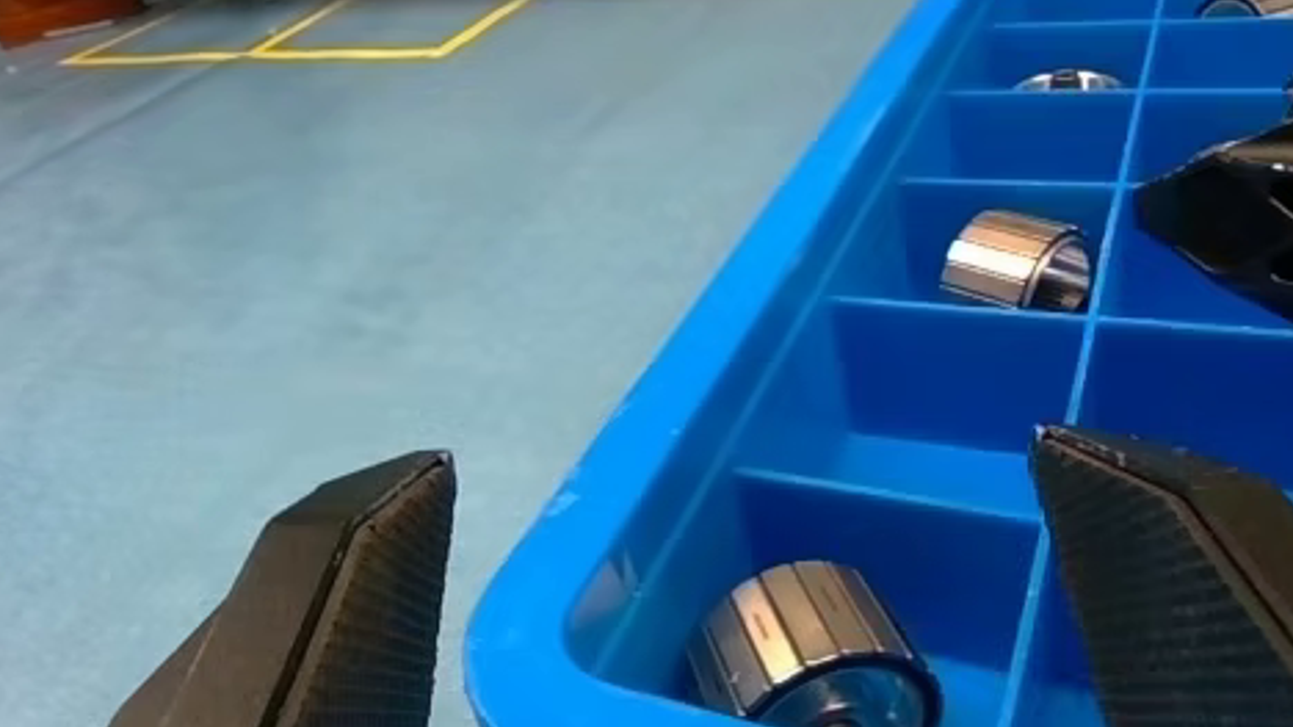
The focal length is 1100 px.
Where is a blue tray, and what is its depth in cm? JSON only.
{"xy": [835, 413], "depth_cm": 22.4}
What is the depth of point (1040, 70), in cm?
32.8
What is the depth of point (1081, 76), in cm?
31.1
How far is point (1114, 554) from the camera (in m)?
0.09
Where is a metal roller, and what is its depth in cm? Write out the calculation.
Location: (802, 656)
Endpoints: (709, 618), (935, 681)
Span in the image = sqrt((935 - 709)^2 + (681 - 618)^2) = 235 px
Physical span: about 3.3 cm
Distance from the camera = focal length * physical span / span in the image = 1100 * 3.3 / 235 = 15.4 cm
